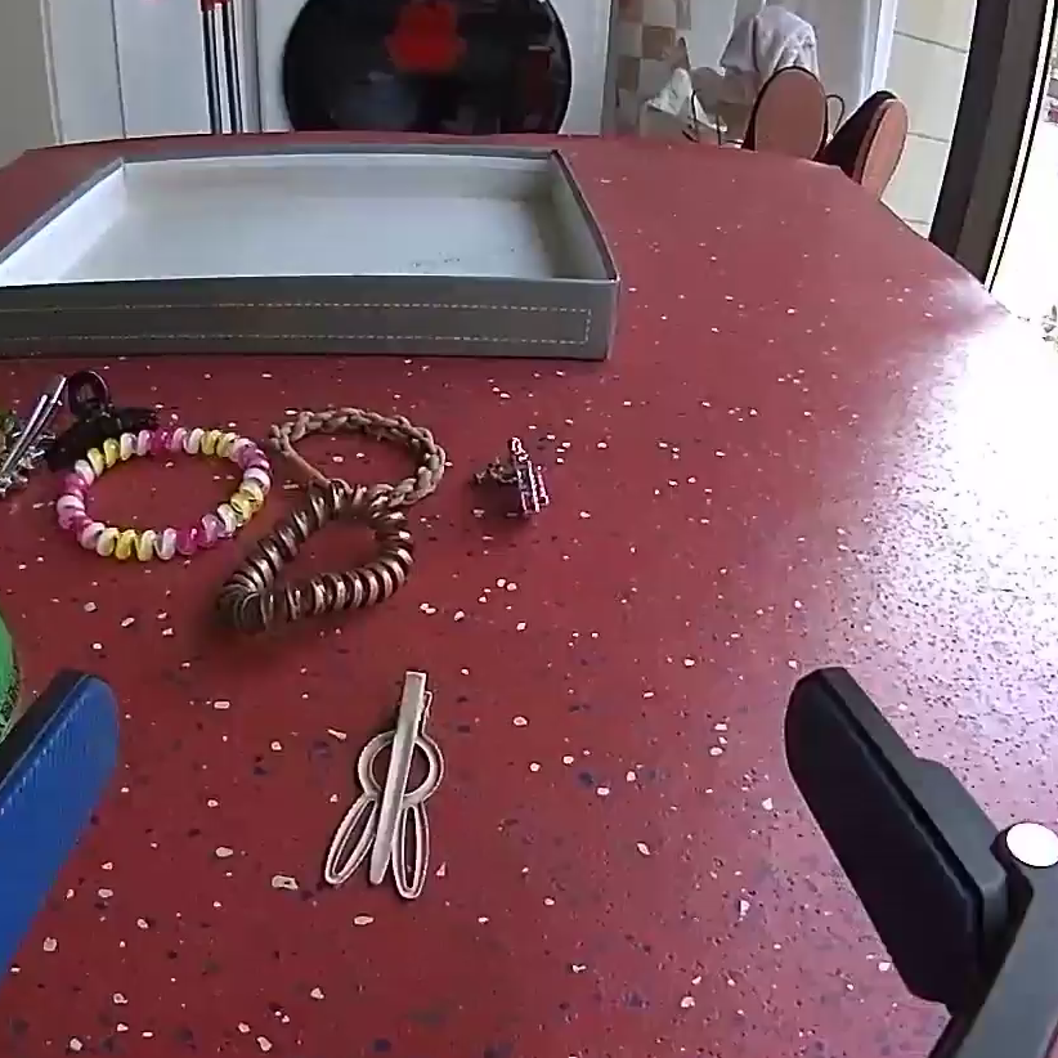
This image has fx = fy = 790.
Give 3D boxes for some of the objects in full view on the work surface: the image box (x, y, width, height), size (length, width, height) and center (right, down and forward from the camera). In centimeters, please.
brown coil hair tie: [219, 481, 194, 152]; [6.1, 3.7, 2.0]; [-5.7, 1.2, 21.2] cm

